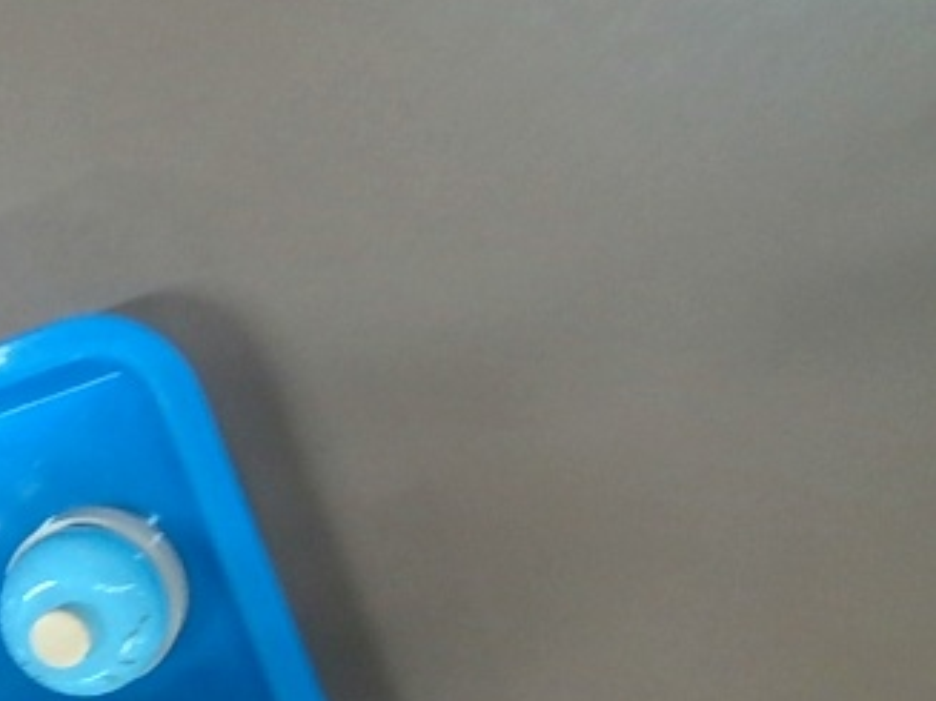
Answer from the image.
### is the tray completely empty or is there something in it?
It's not empty, there's a round object sitting in it.

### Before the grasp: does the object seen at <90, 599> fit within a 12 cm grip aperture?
Yes.

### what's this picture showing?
A close view of a plain grey-brown surface, with the corner of a bright blue tray at the lower left holding a round, shiny light blue object with a small cream-coloured knob or disc on it.

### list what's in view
A blue tray, a round light blue object with a cream top and a whitish rim, and a grey-brown surface.

